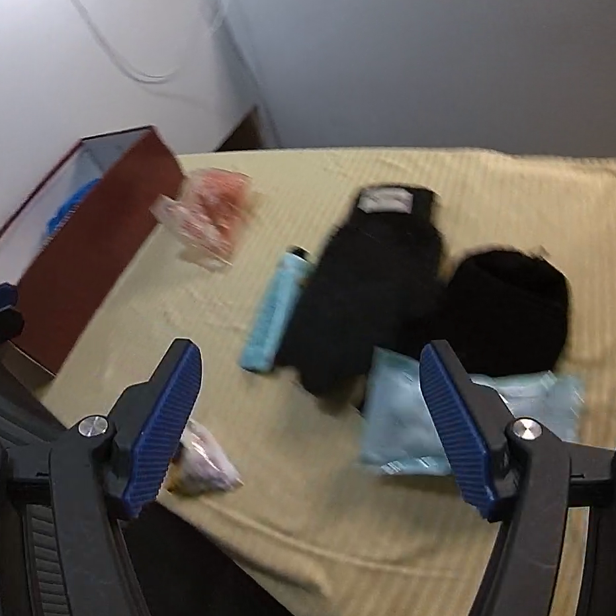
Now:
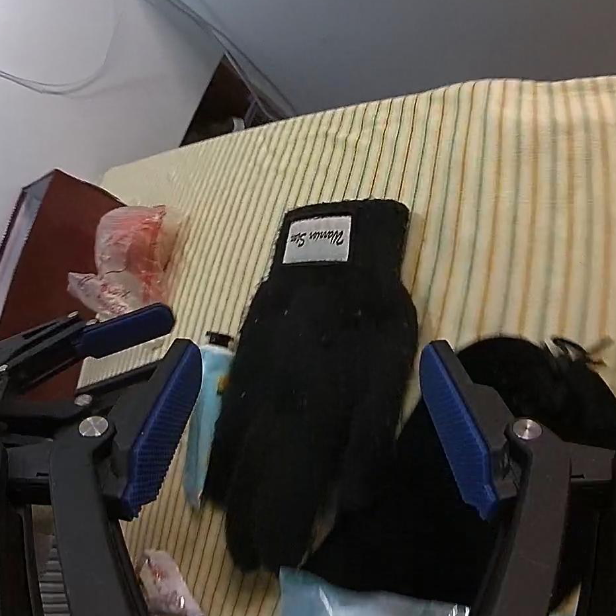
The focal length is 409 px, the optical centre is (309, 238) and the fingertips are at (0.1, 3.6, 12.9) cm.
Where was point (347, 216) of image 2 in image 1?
[406, 191]
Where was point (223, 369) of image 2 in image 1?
[302, 270]
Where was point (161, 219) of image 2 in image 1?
[244, 182]
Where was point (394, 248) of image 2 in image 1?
[429, 211]
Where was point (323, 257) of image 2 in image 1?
[392, 208]
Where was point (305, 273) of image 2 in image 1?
[374, 217]
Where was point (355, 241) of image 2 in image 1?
[410, 201]
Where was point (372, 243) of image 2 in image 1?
[419, 204]
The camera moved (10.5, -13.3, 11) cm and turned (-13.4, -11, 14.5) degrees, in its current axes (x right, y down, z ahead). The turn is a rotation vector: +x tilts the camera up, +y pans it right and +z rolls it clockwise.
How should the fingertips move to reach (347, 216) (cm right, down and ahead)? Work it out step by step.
In image 1: (406, 191)
Lens distortion: small
Without the rotation = (406, 191) rotated by (13.4, 11, -14.5) degrees = (473, 46)
Disparity in y = 46 - 216 = -170 px
Pixels from centre = 46 - 238 = -192 px
Depth = (focal length * move down - pixels from centre * move ahead) / disparity = (409 * (-13.3) - (-192) * 11) / (-170) = (-5439.7 - (-2112)) / (-170) = -3327.7 / (-170) = 19.6 cm
Right of the camera = (x - centre x) * depth / focal length = (347 - 309) * 19.6 / 409 = 1.8 cm
Down from the camera = (y - centre y) * depth / focal length = (216 - 238) * 19.6 / 409 = -1.1 cm
Offset = (right, down, depth) - fingertips = (1.8, -1.1, 19.6) - (0.1, 3.6, 12.9) = (1.7, -4.7, 6.7) cm
Between the fingers? no
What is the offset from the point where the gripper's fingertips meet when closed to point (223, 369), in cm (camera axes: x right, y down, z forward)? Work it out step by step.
In image 1: (302, 270)
Lens distortion: small
Without the rotation = (302, 270) rotated by (13.4, 11, -14.5) degrees = (377, 165)
Disparity in y = 165 - 369 = -204 px
Pixels from centre = 165 - 238 = -73 px
Depth = (focal length * move down - pixels from centre * move ahead) / disparity = (409 * (-13.3) - (-73) * 11) / (-204) = (-5439.7 - (-803)) / (-204) = -4636.7 / (-204) = 22.7 cm
Right of the camera ≈ -5.0 cm
Down from the camera ≈ 7.7 cm
Offset = (right, down, depth) - fingertips = (-5.0, 7.7, 22.7) - (0.1, 3.6, 12.9) = (-5.1, 4.1, 9.8) cm
Between the fingers? no
